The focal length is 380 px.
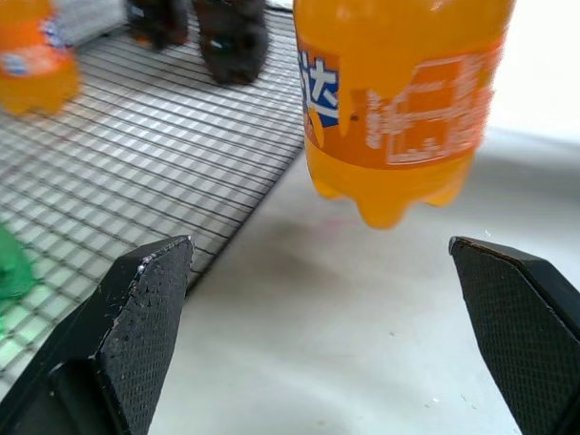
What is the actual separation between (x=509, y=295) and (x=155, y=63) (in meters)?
0.37

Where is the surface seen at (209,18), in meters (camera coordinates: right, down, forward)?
(-0.060, -0.149, 0.280)

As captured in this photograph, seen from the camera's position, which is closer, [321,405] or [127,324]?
[127,324]

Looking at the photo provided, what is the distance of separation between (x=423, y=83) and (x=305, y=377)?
116 mm

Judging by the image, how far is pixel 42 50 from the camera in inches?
9.86

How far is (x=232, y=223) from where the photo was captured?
0.21 meters

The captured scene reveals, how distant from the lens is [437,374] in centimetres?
14.8

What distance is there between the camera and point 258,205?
0.22m

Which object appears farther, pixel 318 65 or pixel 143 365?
pixel 318 65

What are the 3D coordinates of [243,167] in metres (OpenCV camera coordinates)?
(-0.030, -0.033, 0.247)

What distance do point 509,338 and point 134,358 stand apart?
73mm

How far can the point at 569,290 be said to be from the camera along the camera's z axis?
6.7 cm

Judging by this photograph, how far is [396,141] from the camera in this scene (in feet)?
0.37

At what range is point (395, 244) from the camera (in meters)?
0.20

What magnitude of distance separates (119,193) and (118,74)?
0.557 ft

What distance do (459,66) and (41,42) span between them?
26.9 centimetres

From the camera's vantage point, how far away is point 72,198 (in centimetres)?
23.6

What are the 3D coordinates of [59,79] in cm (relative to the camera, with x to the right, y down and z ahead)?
(-16.6, -10.0, 26.9)

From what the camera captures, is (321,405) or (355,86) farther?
(321,405)

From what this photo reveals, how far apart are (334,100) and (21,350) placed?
0.563 feet

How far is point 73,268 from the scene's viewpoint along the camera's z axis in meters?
0.20

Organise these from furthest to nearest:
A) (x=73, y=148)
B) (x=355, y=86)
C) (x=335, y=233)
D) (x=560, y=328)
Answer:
1. (x=73, y=148)
2. (x=335, y=233)
3. (x=355, y=86)
4. (x=560, y=328)

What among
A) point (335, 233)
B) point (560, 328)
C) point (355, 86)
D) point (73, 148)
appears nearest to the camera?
point (560, 328)
